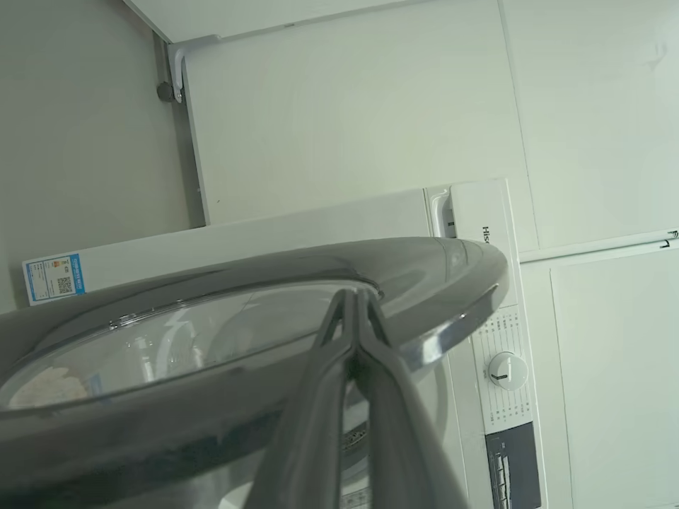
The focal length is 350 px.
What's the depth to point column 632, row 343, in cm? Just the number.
98.1

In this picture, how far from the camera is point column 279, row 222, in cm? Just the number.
52.8

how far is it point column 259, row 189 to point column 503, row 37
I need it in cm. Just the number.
85.2

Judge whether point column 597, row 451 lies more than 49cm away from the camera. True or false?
true

